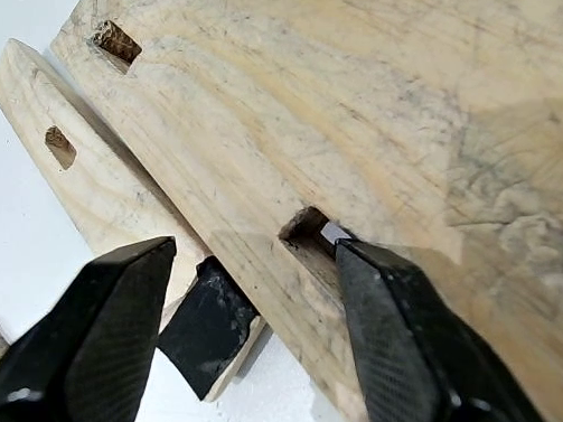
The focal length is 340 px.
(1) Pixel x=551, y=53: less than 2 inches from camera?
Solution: no
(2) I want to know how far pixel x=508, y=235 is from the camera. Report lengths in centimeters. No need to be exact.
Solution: roughly 8 centimeters
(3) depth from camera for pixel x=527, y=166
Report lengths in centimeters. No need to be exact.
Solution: roughly 9 centimeters
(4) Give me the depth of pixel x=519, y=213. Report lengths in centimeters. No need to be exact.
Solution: roughly 9 centimeters
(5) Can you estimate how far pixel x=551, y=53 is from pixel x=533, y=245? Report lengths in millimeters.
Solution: roughly 49 millimeters
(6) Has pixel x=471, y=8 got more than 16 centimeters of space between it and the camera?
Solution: no
